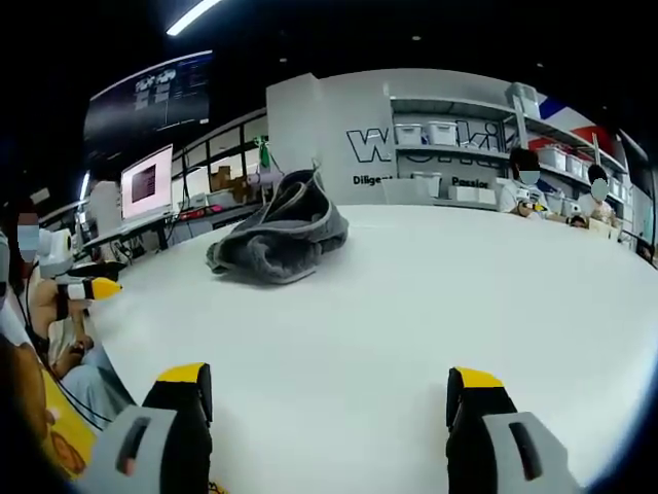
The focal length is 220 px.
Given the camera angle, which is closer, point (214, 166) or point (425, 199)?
point (425, 199)

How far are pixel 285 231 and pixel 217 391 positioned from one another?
201 millimetres

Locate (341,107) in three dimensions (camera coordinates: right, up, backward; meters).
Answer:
(0.178, 2.496, -2.760)

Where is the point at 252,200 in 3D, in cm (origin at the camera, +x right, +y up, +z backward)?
(-108.1, 89.7, -276.0)

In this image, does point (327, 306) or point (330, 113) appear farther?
point (330, 113)

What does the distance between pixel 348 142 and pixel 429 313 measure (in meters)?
3.422

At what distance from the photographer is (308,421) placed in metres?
0.093

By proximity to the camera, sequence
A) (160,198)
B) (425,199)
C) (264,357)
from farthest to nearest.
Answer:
(425,199), (160,198), (264,357)

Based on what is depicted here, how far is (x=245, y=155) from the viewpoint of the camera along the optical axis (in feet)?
11.489

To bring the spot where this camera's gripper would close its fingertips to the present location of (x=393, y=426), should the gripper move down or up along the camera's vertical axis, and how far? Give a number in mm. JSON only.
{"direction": "down", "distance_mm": 27}

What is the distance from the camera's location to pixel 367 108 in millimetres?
2680

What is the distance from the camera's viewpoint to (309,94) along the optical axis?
2.692 meters

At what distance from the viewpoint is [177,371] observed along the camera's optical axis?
0.255ft

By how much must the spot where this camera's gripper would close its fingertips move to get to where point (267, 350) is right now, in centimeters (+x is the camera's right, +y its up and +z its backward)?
(-5.9, -1.0, -2.3)

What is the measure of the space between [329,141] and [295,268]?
11.107 feet

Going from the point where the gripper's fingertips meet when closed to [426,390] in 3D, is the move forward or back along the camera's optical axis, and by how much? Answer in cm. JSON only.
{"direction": "back", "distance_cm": 2.6}

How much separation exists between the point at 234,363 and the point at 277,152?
372.0 centimetres

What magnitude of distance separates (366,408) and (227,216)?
8.413 ft

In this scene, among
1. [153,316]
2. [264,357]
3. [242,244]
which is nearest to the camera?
[264,357]

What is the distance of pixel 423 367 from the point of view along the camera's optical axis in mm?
119

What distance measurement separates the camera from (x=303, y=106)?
2.806m

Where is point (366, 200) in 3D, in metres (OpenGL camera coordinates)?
(0.566, 1.022, -3.271)

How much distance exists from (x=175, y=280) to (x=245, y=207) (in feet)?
8.083

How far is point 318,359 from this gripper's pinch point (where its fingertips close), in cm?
2.5

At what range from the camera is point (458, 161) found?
2616mm

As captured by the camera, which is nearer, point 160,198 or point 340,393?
point 340,393

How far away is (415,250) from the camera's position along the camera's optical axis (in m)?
0.341
